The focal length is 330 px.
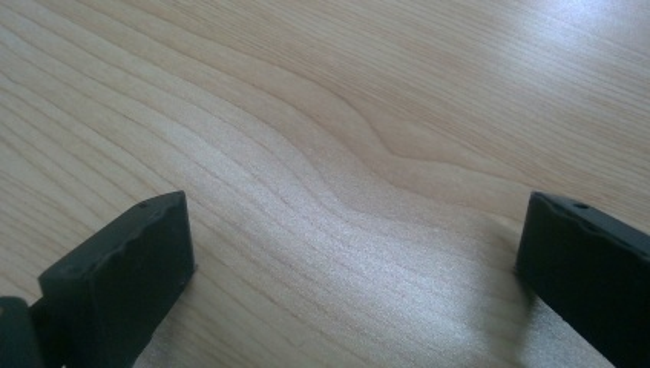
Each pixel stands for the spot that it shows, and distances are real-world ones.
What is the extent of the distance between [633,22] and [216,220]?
0.187 metres

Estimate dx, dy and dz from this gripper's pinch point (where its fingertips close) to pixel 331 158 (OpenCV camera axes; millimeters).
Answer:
(-6, -15, 0)

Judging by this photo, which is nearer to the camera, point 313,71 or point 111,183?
point 111,183

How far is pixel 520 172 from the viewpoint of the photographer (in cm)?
11.0

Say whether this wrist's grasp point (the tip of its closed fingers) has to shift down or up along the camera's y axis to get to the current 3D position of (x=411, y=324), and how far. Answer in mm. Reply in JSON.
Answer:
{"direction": "down", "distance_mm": 32}

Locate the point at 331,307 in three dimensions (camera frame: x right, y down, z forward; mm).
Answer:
(2, 34, 92)

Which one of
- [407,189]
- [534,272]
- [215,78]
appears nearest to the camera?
[534,272]

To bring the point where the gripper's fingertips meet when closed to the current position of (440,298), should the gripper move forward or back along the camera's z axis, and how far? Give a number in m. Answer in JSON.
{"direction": "back", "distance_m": 0.019}

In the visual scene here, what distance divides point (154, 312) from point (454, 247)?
0.080 m

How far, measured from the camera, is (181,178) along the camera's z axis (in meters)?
0.109

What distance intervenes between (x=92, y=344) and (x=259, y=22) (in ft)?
0.429

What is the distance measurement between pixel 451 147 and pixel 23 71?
0.165 meters

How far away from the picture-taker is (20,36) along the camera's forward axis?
139 millimetres

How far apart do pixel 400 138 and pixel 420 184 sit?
0.73 inches

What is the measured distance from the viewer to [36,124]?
11.9cm

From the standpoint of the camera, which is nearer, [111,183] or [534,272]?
[534,272]

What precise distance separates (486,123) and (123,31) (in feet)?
0.496

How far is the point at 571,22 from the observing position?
0.142 meters

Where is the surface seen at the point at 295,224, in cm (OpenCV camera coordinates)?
(-0.9, 1.3, 10.2)

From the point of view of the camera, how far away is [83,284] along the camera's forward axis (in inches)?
2.01

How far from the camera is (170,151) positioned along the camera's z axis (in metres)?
0.114

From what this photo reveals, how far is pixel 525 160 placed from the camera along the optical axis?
4.42 inches

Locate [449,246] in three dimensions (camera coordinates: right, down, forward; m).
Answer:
(0.037, 0.019, 0.099)

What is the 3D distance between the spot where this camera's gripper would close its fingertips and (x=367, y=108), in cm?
3.6

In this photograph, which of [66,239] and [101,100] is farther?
[101,100]

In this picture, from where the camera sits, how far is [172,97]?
124 mm

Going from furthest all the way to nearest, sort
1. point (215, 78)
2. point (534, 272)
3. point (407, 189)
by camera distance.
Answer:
point (215, 78) → point (407, 189) → point (534, 272)
